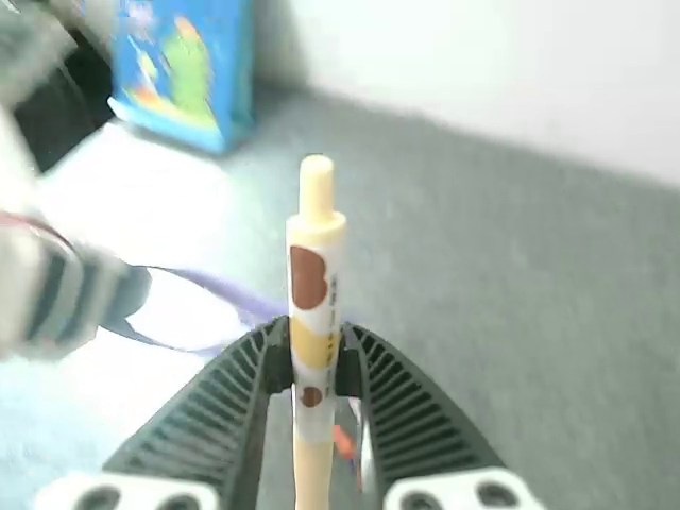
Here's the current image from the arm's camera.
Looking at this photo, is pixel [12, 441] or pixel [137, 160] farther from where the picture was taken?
pixel [137, 160]
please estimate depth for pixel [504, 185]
49.3 cm
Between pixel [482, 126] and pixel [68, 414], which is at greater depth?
pixel [482, 126]
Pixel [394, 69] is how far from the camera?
54.1 cm
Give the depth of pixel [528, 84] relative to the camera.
47.7 cm
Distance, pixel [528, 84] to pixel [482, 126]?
7.4 cm
